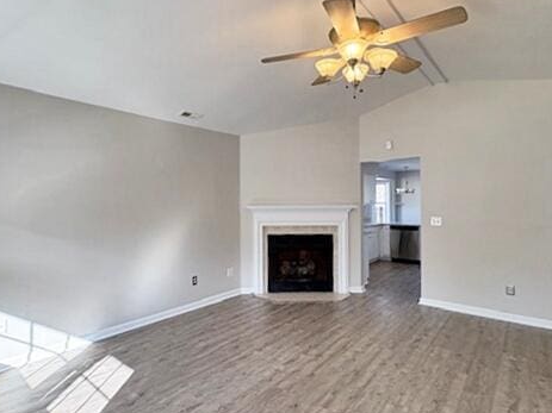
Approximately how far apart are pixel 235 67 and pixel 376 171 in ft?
16.9

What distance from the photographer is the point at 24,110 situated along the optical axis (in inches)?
121

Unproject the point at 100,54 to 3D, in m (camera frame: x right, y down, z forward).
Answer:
(-1.39, -1.21, 2.81)

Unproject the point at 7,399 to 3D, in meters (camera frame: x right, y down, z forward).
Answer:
(-1.94, 1.39, 2.54)

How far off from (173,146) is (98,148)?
103cm

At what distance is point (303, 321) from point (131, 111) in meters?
3.10

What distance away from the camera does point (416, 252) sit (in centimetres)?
844

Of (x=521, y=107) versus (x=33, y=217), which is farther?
(x=521, y=107)

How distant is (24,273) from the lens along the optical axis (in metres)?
3.09

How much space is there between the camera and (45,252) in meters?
3.25

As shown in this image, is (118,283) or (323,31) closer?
(323,31)

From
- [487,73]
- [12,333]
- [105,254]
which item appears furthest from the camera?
[487,73]

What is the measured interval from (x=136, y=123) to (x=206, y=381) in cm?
279

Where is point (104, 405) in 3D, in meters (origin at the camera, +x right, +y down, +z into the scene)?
(-1.20, 1.39, 2.53)

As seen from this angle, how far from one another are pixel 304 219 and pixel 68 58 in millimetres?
3808

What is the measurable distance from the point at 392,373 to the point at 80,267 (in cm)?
300

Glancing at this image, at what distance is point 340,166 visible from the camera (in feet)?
19.1

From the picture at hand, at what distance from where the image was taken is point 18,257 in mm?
3047

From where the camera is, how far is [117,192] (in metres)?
3.88

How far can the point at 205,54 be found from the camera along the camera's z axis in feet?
10.4

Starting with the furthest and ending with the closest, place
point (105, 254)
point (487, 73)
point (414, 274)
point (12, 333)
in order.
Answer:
point (414, 274) > point (487, 73) > point (105, 254) > point (12, 333)

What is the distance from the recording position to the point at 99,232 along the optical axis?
3.71 m

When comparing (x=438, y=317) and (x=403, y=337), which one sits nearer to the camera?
(x=403, y=337)
